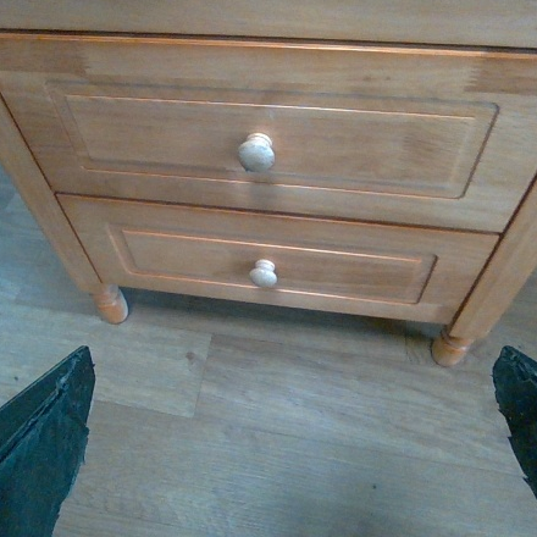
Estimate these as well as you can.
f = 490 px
the pale round knob at (x=258, y=155) separation from fingertips ... 0.23 m
